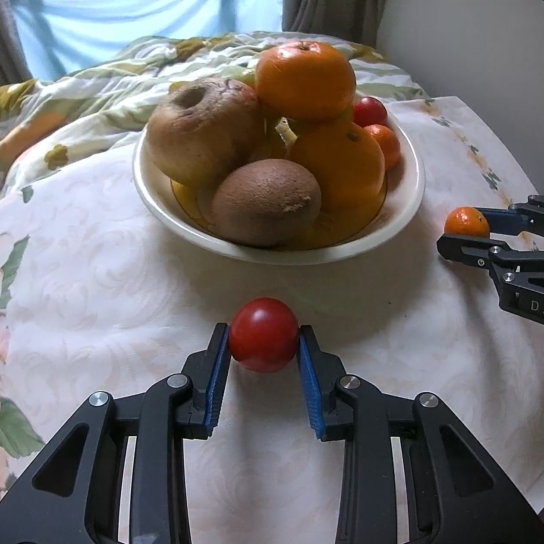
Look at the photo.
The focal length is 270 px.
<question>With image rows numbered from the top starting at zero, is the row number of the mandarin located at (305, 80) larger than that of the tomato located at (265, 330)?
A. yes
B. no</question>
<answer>B. no</answer>
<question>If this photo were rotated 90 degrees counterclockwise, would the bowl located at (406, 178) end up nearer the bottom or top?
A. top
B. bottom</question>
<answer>A. top</answer>
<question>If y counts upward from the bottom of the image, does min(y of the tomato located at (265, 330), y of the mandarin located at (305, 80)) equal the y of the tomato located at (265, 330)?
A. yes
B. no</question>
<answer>A. yes</answer>
